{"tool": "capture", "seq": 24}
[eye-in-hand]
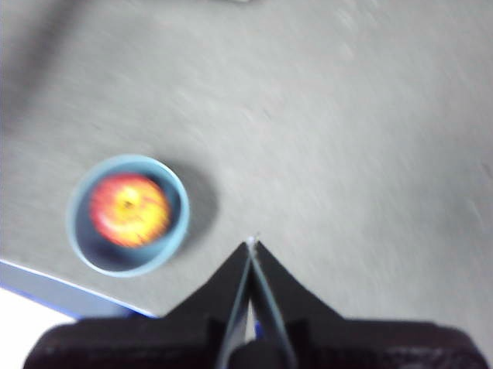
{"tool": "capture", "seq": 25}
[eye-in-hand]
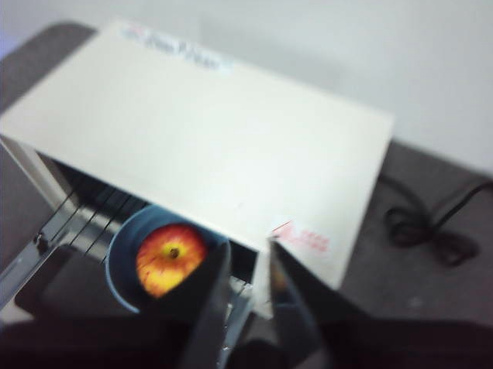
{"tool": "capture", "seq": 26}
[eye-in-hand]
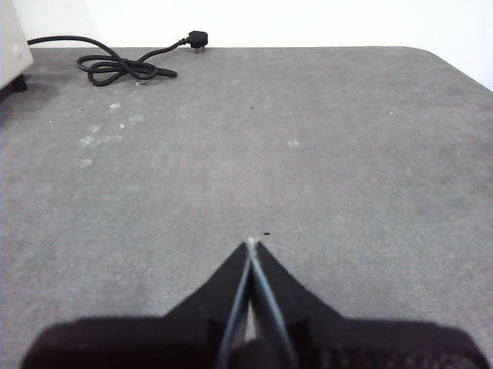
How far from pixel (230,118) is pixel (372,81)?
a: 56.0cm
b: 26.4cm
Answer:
b: 26.4cm
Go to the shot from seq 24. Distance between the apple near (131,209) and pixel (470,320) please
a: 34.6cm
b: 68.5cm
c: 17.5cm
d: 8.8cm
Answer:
a: 34.6cm
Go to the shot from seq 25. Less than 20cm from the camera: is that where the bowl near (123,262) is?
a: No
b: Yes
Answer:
a: No
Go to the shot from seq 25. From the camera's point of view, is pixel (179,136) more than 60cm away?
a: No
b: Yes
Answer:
a: No
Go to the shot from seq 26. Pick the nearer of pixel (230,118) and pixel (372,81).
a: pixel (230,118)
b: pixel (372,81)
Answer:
a: pixel (230,118)
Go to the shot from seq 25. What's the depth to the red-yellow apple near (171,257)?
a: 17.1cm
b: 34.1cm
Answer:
b: 34.1cm
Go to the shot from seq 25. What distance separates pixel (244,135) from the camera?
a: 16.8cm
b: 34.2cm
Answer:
b: 34.2cm
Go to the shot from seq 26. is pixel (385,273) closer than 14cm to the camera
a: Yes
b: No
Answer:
b: No
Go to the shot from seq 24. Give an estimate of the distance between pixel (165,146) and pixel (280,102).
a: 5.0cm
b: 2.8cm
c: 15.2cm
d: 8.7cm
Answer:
c: 15.2cm
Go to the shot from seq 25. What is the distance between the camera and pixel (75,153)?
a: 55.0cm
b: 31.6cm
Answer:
b: 31.6cm
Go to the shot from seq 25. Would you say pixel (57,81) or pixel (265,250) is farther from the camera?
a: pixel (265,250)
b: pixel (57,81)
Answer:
b: pixel (57,81)
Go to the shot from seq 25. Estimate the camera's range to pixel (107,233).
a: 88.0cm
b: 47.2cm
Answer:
b: 47.2cm
